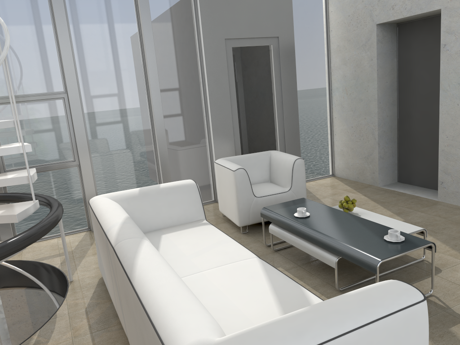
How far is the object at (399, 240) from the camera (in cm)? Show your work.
Endpoints: (383, 238), (404, 239)
True span ≈ 14.6 cm
Span in pixels = √((404 - 383)² + (239 - 238)²) = 21 px
Focal length ≈ 400 px
Depth = focal length · true span / span in pixels = 400 · 14.6 / 21 = 278.1 cm
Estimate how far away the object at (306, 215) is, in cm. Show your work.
Endpoints: (293, 215), (310, 214)
True span ≈ 13.8 cm
Span in pixels = √((310 - 293)² + (215 - 214)²) = 17 px
Depth = focal length · true span / span in pixels = 400 · 13.8 / 17 = 324.7 cm
